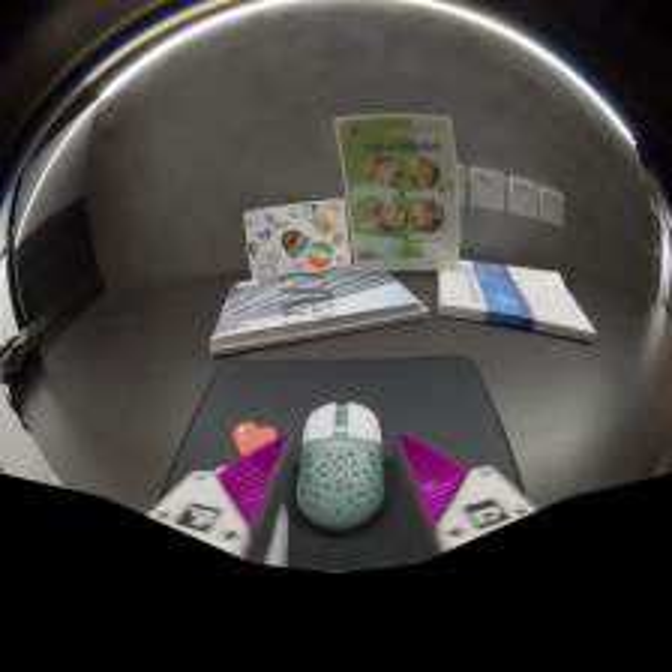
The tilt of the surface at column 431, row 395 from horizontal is 0°.
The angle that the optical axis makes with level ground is 34°.
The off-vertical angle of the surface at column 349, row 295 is 90°.
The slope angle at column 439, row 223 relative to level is 88°.
